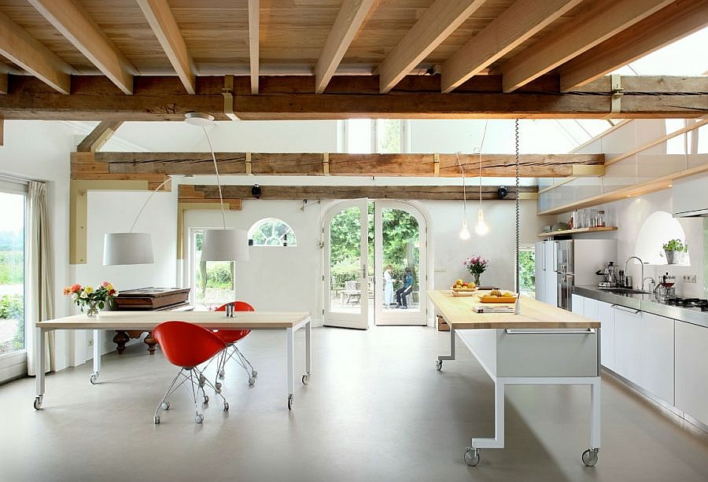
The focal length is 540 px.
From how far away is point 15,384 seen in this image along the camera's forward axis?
18.2ft

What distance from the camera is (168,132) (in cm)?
850

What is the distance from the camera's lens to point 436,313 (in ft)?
31.3

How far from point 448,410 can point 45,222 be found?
4.80 m

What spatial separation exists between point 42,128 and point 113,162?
2.72 feet

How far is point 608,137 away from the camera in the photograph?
6.68 m

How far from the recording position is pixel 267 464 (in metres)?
3.51

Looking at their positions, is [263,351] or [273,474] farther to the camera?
[263,351]

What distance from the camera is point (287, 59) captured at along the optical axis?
11.1 ft

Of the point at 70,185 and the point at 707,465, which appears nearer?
the point at 707,465

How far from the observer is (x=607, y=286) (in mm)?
6684

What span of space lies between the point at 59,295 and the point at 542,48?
5754 mm

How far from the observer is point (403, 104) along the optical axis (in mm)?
3516

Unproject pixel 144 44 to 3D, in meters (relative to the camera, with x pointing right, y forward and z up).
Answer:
(-1.21, 3.12, 1.14)

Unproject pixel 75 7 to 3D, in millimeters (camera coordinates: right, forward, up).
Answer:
(-1338, 2584, 1121)

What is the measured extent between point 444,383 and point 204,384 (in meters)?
2.42

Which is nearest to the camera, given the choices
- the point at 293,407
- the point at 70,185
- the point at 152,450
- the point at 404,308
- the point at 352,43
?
the point at 352,43

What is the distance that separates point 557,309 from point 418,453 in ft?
5.67

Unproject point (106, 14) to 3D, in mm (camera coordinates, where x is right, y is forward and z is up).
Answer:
(-1252, 2725, 1146)

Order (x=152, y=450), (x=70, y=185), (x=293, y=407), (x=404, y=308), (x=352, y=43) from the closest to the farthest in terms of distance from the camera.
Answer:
(x=352, y=43), (x=152, y=450), (x=293, y=407), (x=70, y=185), (x=404, y=308)

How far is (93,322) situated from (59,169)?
2206 millimetres

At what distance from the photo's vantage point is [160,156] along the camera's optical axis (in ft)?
21.8

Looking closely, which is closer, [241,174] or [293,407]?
[293,407]
